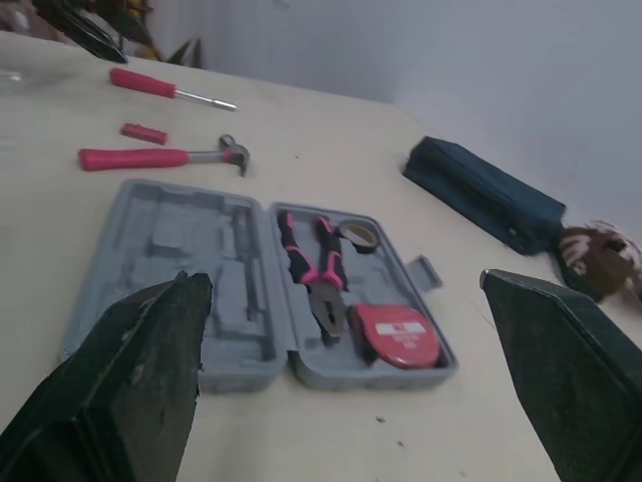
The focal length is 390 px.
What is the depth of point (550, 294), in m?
0.074
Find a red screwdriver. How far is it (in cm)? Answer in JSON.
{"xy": [125, 79], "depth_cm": 53.8}
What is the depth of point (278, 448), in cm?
20.4
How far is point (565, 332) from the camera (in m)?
0.068
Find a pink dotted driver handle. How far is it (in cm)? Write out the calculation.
Location: (94, 160)
Endpoints: (79, 159), (189, 159)
Apparent size = 189 − 79 = 110 px
Physical size ≈ 10.1 cm
Depth = focal length × physical size / apparent size = 390 × 10.1 / 110 = 35.8 cm
